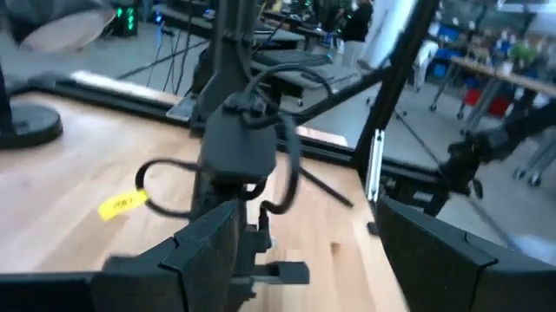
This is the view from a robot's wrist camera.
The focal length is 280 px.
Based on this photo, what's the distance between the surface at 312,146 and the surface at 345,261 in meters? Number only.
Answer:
0.319
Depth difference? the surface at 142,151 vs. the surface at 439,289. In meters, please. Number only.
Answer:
0.430
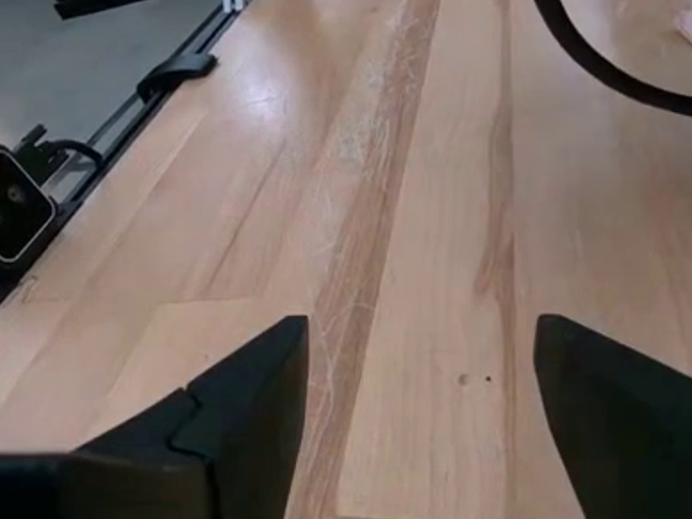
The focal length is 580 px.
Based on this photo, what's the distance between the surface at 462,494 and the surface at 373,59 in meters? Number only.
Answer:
0.278
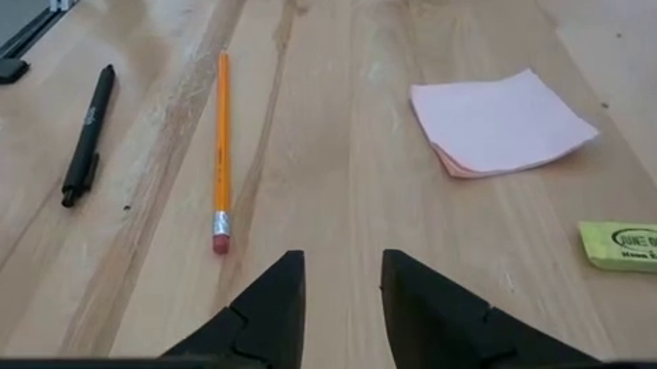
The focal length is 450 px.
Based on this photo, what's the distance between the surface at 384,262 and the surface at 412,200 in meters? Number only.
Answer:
0.117
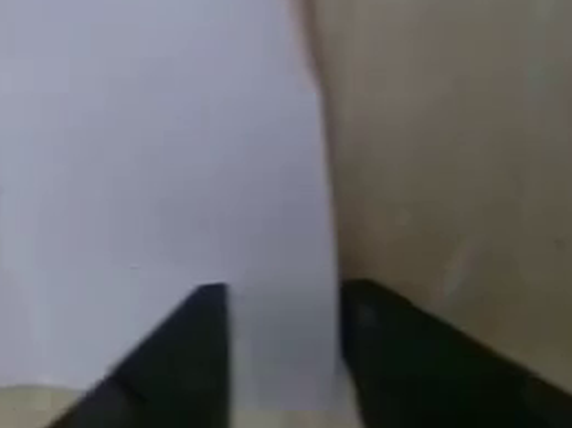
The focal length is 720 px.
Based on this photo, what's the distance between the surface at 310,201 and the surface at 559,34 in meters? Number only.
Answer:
0.037
